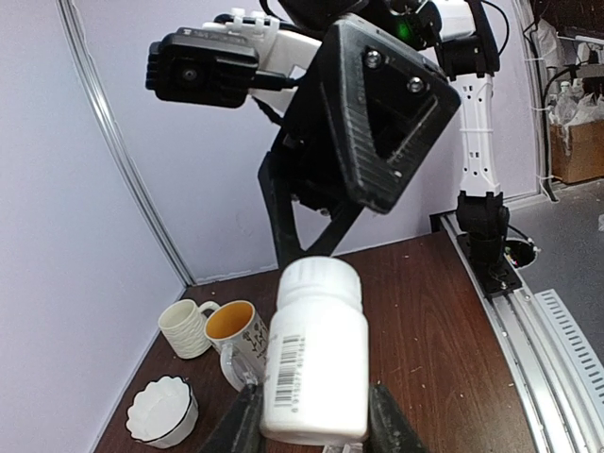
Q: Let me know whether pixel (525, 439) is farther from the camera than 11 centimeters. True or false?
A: true
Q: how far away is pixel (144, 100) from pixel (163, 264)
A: Looks like 45.1 centimeters.
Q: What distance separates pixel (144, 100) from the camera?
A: About 67.2 centimeters from the camera.
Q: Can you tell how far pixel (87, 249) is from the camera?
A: Close to 59.0 centimeters.
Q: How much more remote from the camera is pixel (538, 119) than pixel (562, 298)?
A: Looks like 17.6 centimeters.
